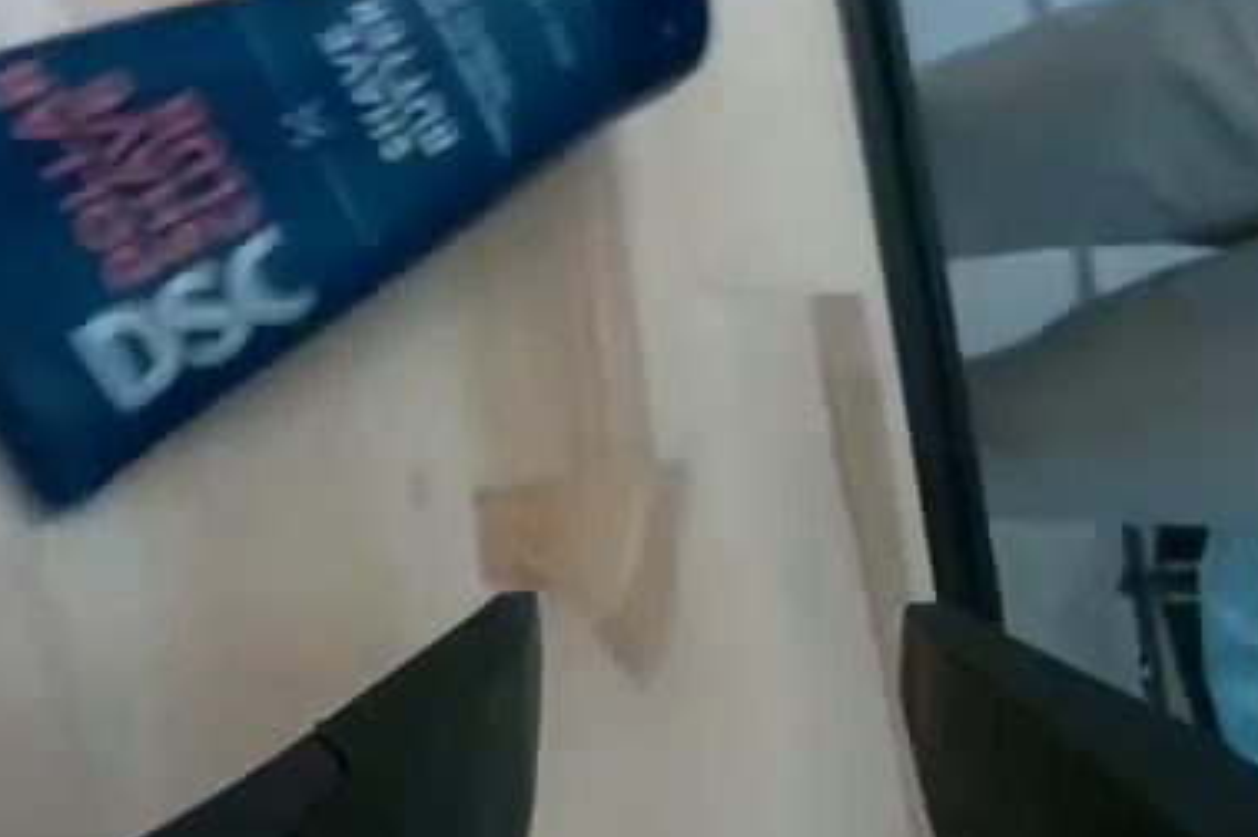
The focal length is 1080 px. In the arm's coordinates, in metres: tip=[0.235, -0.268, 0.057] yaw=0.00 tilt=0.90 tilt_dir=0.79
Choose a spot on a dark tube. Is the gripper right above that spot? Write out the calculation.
Dark tube: at (270, 164)
Spot straight below the gripper: (480, 660)
Error right in the image ≈ -0.040 m
Error up in the image ≈ 0.052 m
Image right, in the arm's axes = (cos(yaw), sin(yaw)) = (cos(0.00), sin(0.00)) = (1.000, 0.000)
Image up, in the arm's axes = (-sin(yaw), cos(yaw)) = (0.000, 1.000)
Move = error right × image right + error up × image up = -0.040 × (1.000, 0.000) + 0.052 × (0.000, 1.000) = (-0.040, 0.052) m
Target = tip + move = (0.235, -0.268) + (-0.040, 0.052) = (0.195, -0.216) m
Length of the move = √((-0.040)² + 0.052²) = 0.066 m
Lined up (within 0.02 m)? 0.066 ≥ 0.02, so no
